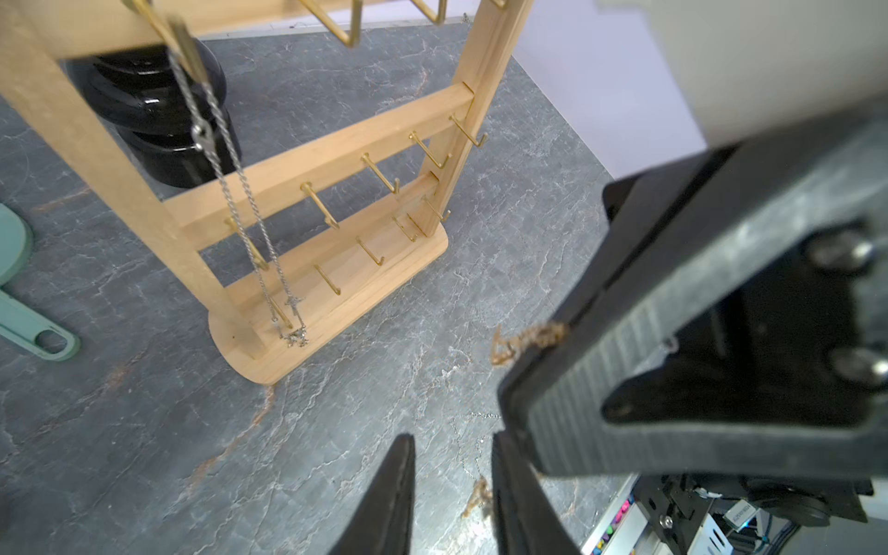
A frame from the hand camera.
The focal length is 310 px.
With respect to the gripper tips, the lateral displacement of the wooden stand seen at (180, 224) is 12 cm left.
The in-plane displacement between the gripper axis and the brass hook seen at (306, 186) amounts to 8 cm left and 5 cm up.
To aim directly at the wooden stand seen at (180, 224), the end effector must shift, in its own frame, up.
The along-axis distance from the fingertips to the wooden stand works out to 7 cm.
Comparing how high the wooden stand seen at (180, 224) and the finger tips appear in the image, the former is higher.
